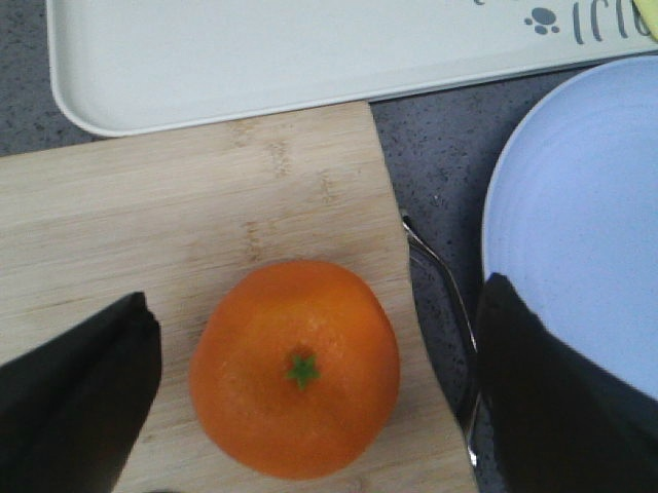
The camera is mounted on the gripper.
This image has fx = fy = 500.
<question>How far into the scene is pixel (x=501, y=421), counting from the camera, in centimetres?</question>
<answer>It's 9.9 centimetres away.</answer>
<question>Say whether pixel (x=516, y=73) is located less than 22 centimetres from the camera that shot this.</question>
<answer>No</answer>
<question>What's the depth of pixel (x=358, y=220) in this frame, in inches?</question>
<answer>It's 9.3 inches away.</answer>
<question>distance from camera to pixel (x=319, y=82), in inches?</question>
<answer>It's roughly 10.6 inches from the lens.</answer>
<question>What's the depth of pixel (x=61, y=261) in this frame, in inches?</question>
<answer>Somewhere near 8.6 inches.</answer>
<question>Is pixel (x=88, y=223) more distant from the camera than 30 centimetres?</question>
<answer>No</answer>
